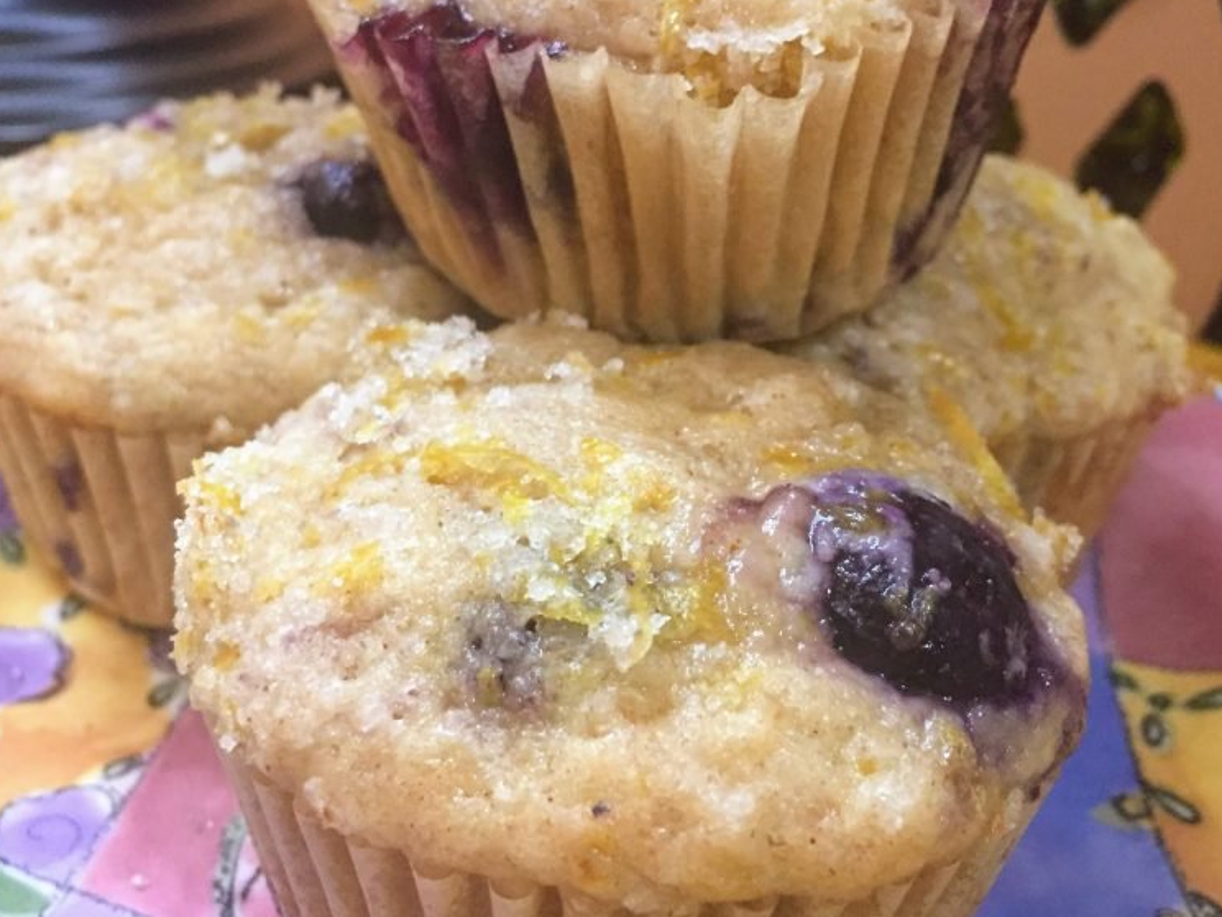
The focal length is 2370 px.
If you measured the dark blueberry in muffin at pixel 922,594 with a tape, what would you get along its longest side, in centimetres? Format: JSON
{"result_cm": 2.3}
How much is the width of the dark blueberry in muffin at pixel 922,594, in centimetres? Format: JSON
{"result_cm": 1.4}
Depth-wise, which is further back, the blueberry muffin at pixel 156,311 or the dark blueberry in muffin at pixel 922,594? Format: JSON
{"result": "blueberry muffin"}
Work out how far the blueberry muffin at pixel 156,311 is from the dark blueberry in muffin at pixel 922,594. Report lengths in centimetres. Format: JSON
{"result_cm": 9.1}
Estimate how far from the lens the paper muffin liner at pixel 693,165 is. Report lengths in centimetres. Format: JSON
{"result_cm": 20.7}
